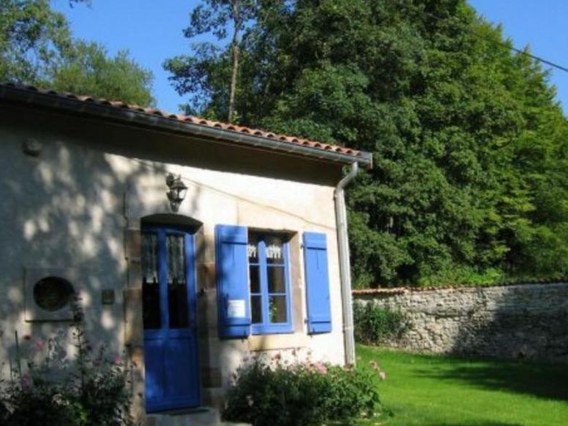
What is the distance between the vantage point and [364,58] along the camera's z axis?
819 inches

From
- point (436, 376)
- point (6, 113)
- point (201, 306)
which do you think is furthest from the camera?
point (436, 376)

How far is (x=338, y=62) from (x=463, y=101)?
17.0ft

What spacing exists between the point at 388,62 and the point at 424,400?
1302 centimetres

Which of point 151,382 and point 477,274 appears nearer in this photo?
point 151,382

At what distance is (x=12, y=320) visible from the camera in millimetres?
6392

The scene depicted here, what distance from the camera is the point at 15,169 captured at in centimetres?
665

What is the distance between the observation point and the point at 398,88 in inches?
852

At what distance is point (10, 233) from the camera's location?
21.4ft

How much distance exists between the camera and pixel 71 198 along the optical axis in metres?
7.03

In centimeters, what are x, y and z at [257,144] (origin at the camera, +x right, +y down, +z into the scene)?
(-34, -85, 852)

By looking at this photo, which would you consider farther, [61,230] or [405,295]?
[405,295]

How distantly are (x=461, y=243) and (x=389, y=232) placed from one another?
262 centimetres

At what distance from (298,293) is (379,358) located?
8.09 meters

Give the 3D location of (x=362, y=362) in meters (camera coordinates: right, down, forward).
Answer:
(1.68, 3.21, 14.78)

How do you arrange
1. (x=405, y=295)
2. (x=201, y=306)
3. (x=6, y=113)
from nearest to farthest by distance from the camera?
(x=6, y=113) < (x=201, y=306) < (x=405, y=295)

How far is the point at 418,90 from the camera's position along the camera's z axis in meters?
23.4

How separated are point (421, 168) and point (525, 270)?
11472 millimetres

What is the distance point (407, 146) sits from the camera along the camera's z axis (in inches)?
870

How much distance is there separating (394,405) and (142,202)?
4450mm

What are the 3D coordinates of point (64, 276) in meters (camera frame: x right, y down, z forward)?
(-2.22, 0.64, 6.80)

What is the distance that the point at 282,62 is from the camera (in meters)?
21.9

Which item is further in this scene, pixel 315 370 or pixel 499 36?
pixel 499 36
